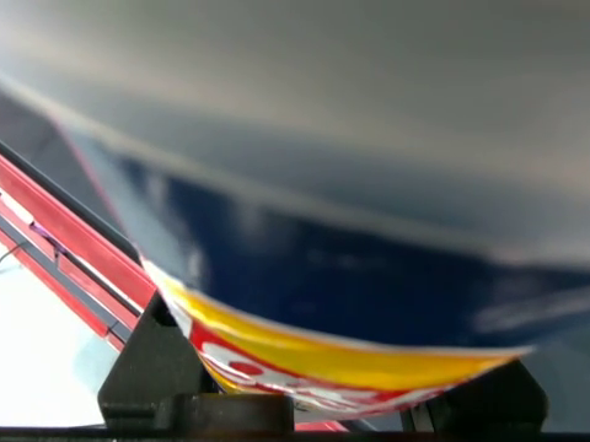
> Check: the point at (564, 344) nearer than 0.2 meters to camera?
No.
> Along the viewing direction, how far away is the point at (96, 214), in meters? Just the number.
0.311
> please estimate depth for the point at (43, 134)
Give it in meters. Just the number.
0.356
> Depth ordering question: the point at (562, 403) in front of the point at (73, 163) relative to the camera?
Yes.
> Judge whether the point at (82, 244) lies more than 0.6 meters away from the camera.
No.
